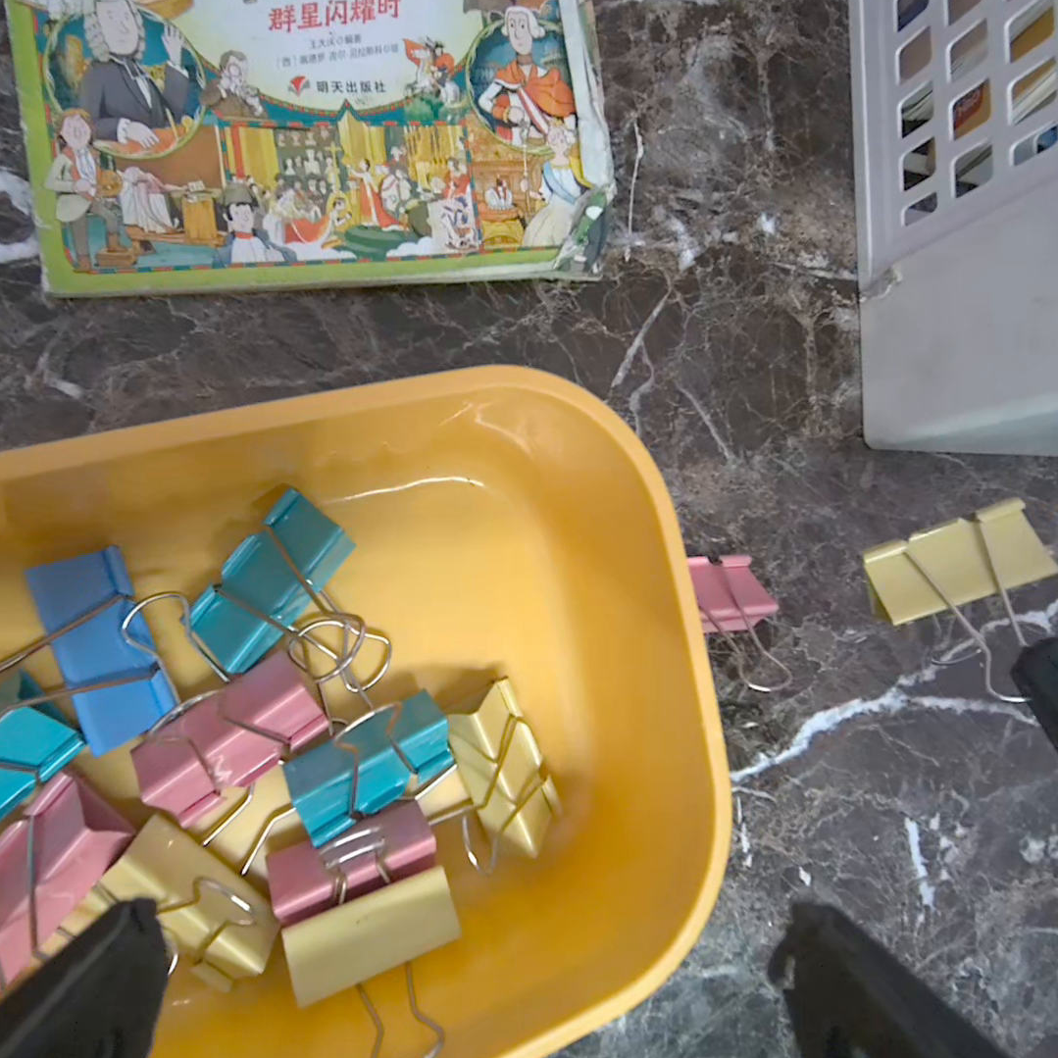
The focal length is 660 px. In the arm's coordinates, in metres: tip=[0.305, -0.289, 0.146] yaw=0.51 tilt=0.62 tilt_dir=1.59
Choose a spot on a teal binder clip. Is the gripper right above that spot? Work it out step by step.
Teal binder clip: pixel (391, 752)
Where the gripper would land: (355, 770)
Gap right in the picture ≈ 0.011 m
Gap up in the picture ≈ 0.004 m
Picture right, in the arm's axes = (cos(yaw), sin(yaw)) = (cos(0.51), sin(0.51)) = (0.873, 0.488)
Picture up, in the arm's axes = (-sin(yaw), cos(yaw)) = (-0.488, 0.873)
Move = gap right * picture right + gap up * picture up = 0.011 * (0.873, 0.488) + 0.004 * (-0.488, 0.873) = (0.008, 0.009) m
Goal = tip + move = (0.305, -0.289) + (0.008, 0.009) = (0.313, -0.280) m
Distance to move = sqrt(0.008^2 + 0.009^2) = 0.012 m
Lined up (within 0.02 m)? 0.012 < 0.02, so yes
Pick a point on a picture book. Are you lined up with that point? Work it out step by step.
Picture book: pixel (274, 131)
Where the gripper would land: (355, 770)
Gap right in the picture ≈ -0.027 m
Gap up in the picture ≈ 0.188 m
Picture right, in the arm's axes = (cos(yaw), sin(yaw)) = (cos(0.51), sin(0.51)) = (0.873, 0.488)
Picture up, in the arm's axes = (-sin(yaw), cos(yaw)) = (-0.488, 0.873)
Move = gap right * picture right + gap up * picture up = -0.027 * (0.873, 0.488) + 0.188 * (-0.488, 0.873) = (-0.115, 0.151) m
Goal = tip + move = (0.305, -0.289) + (-0.115, 0.151) = (0.190, -0.138) m
Distance to move = sqrt((-0.115)^2 + 0.151^2) = 0.190 m
Lined up (within 0.02 m)? 0.190 >= 0.02, so no
